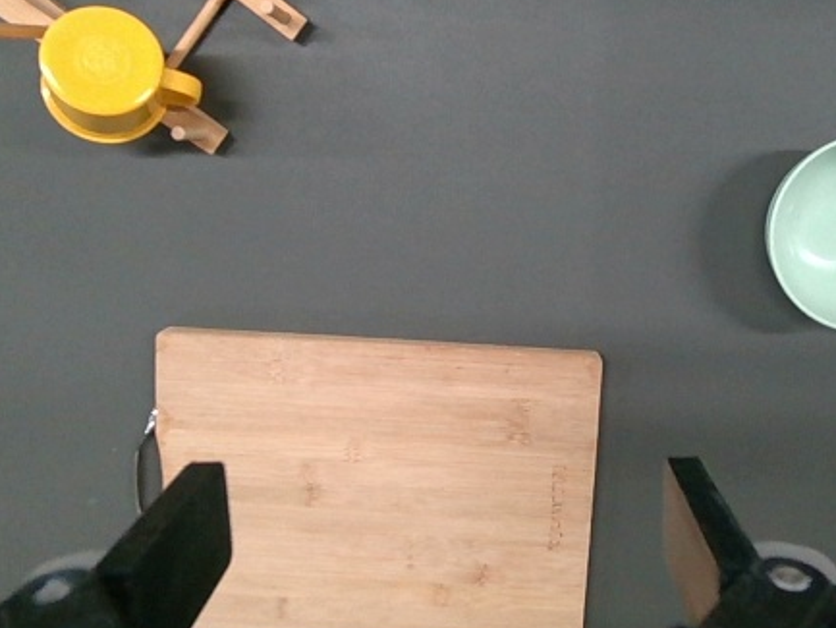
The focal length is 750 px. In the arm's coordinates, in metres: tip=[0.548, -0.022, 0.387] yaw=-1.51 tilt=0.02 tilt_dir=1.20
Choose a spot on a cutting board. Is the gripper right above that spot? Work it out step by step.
Cutting board: pixel (410, 478)
Going straight down, the gripper lands at: (493, 266)
Error right in the picture ≈ -0.067 m
Error up in the picture ≈ -0.158 m
Picture right, in the arm's axes = (cos(yaw), sin(yaw)) = (cos(-1.51), sin(-1.51)) = (0.061, -0.998)
Picture up, in the arm's axes = (-sin(yaw), cos(yaw)) = (0.998, 0.061)
Move = error right × picture right + error up × picture up = -0.067 × (0.061, -0.998) + (-0.158) × (0.998, 0.061) = (-0.162, 0.057) m
New position = tip + move = (0.548, -0.022) + (-0.162, 0.057) = (0.386, 0.035) m
Length of the move = √((-0.162)² + 0.057²) = 0.172 m
Lined up (within 0.02 m)? 0.172 ≥ 0.02, so no
